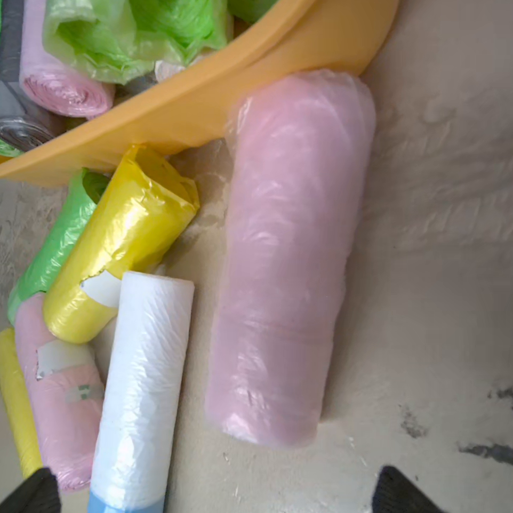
Farther from the gripper's fingertips: the green roll at (x=87, y=188) or the white roll at (x=154, y=314)?

The green roll

Which side should the gripper move toward to increase its distance from the pink roll at (x=307, y=121)?

Left

Please state whether the pink roll at (x=307, y=121) is down or up from the white roll at (x=154, y=314) in the image frame.

Up

Answer farther or closer: relative to the camera, which way must the pink roll at (x=307, y=121) move to reach the green roll at (x=87, y=188)?

Farther

